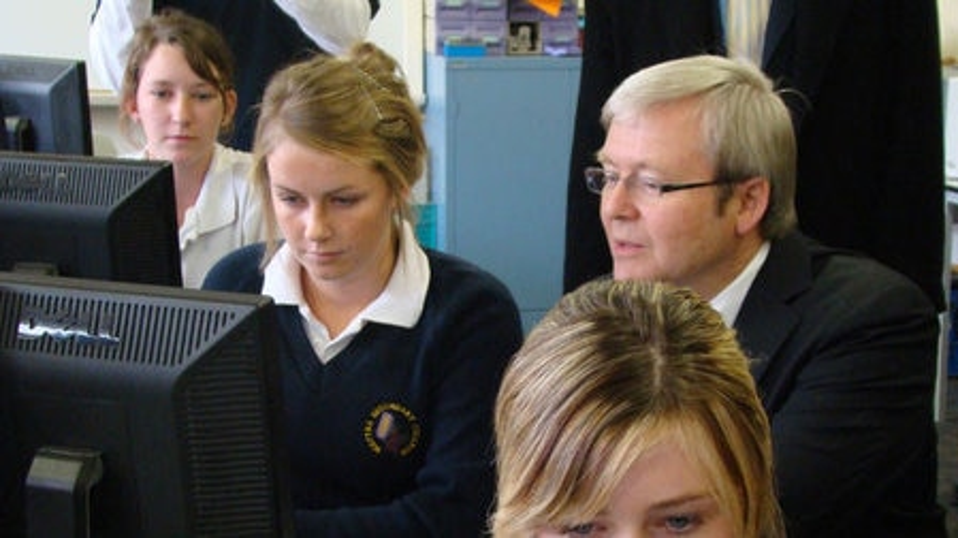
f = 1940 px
- Euclidean the shirt collar located at (382, 306)–the eyeglasses located at (639, 184) (metres): 0.28
- the eyeglasses located at (639, 184) longest visible dimension (metres): 0.15
- the eyeglasses located at (639, 184) depth value (metres): 1.91
